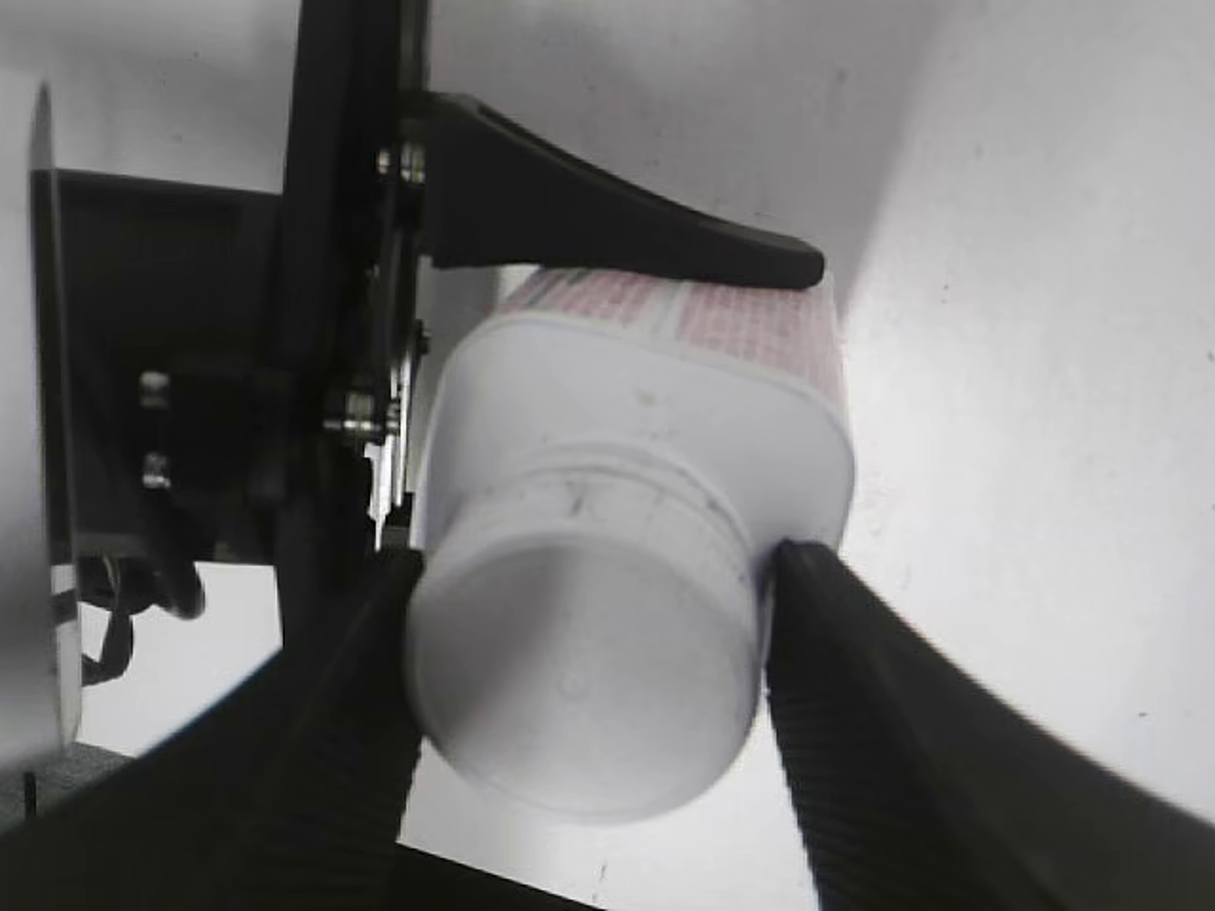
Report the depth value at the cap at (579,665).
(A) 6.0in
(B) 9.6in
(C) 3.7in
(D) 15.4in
(C) 3.7in
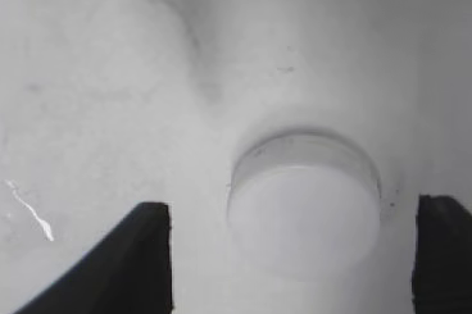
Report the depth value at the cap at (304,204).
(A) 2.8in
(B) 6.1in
(B) 6.1in
